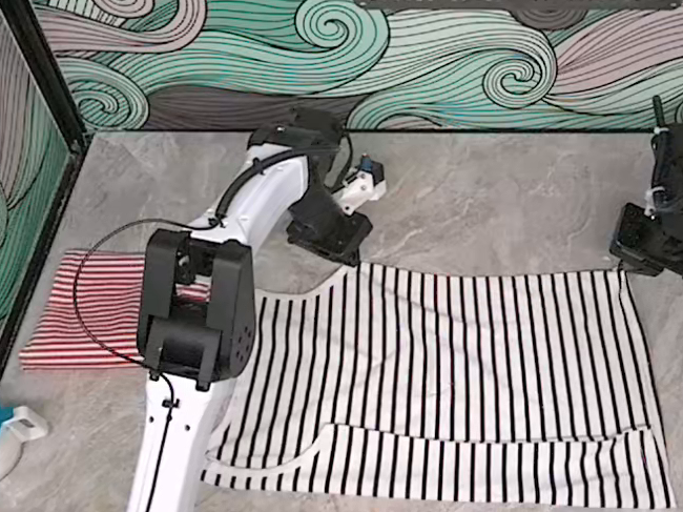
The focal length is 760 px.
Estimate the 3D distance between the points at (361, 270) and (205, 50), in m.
0.418
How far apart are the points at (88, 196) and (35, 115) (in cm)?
14.9
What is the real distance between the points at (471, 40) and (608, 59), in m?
0.221
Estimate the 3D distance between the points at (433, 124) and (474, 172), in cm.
13.5
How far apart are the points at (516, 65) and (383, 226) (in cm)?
33.3
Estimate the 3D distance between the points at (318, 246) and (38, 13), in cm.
54.0
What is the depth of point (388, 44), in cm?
115.6
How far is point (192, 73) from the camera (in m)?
1.155
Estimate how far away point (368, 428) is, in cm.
91.3
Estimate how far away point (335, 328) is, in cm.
100.3
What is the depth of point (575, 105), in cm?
124.2
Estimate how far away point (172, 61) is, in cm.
115.4
